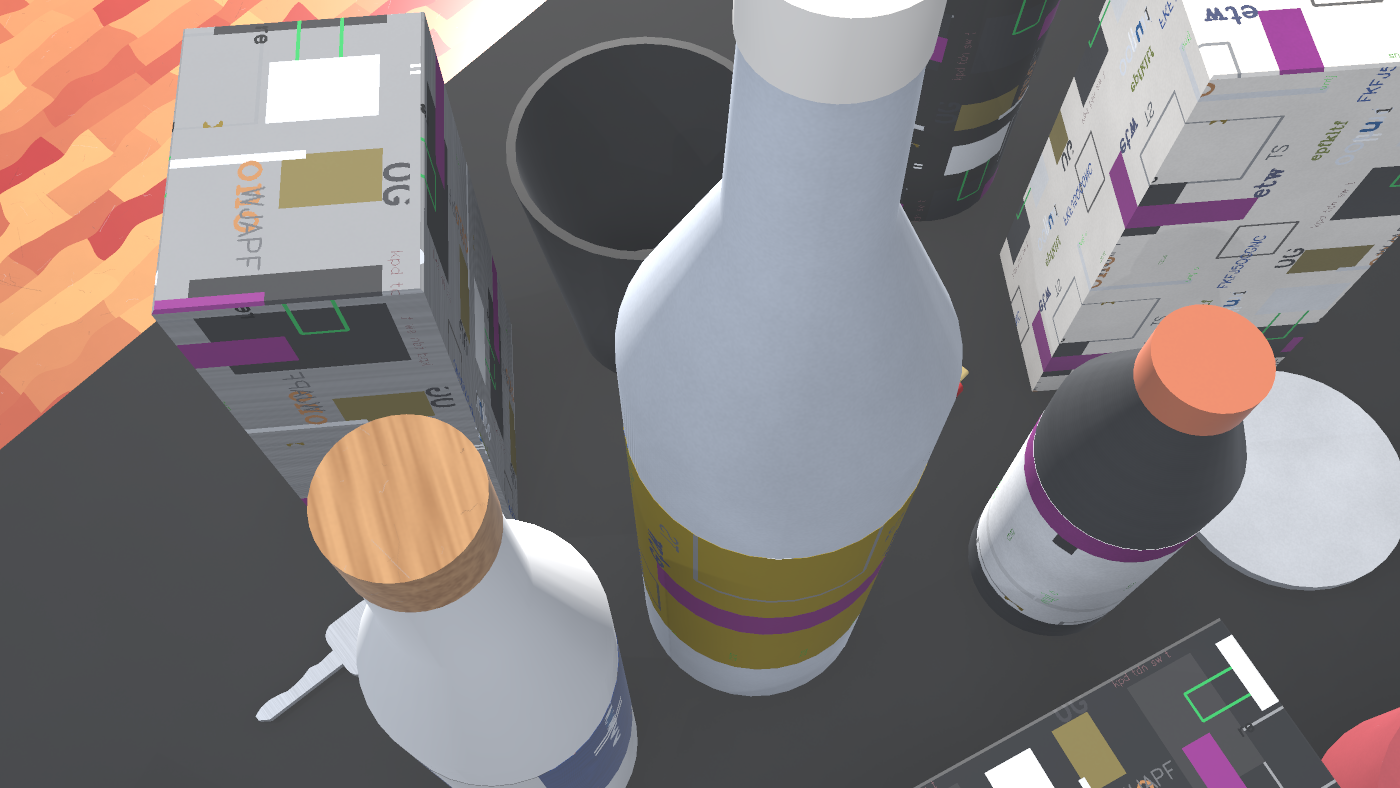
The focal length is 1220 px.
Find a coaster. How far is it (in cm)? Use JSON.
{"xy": [1310, 491], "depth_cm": 44.7}
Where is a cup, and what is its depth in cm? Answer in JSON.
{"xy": [616, 164], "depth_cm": 44.7}
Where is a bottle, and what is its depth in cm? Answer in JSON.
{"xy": [1121, 471], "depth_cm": 32.0}
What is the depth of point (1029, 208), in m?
0.453
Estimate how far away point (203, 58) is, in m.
0.316
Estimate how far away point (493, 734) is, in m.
0.263
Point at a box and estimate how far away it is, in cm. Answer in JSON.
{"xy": [331, 242], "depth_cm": 29.2}
